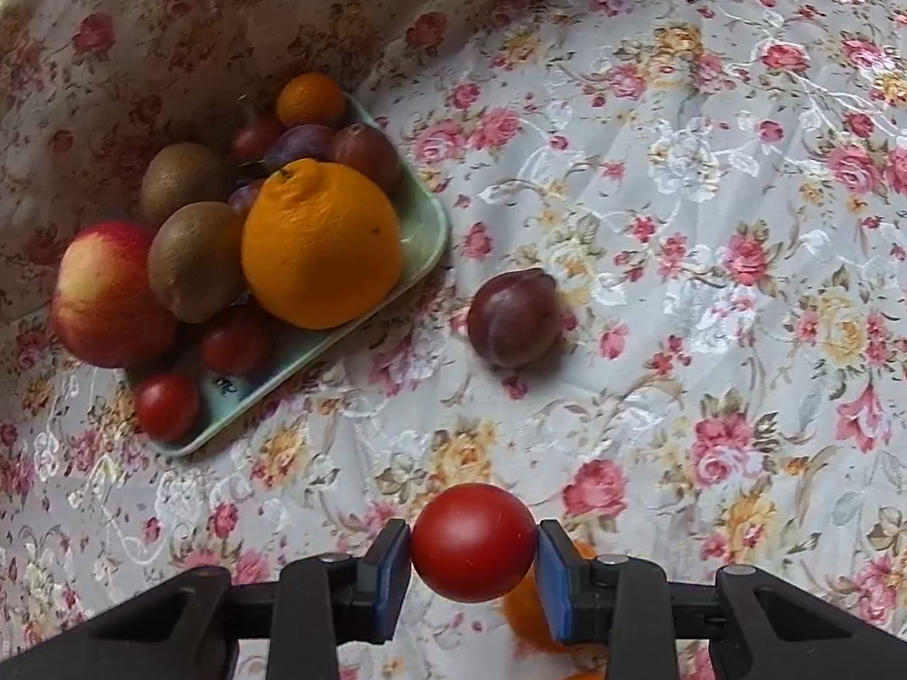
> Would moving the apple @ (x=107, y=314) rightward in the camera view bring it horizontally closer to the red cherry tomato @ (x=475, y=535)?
Yes
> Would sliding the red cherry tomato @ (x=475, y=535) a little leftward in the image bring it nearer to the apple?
Yes
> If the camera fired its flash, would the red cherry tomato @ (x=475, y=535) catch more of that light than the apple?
Yes
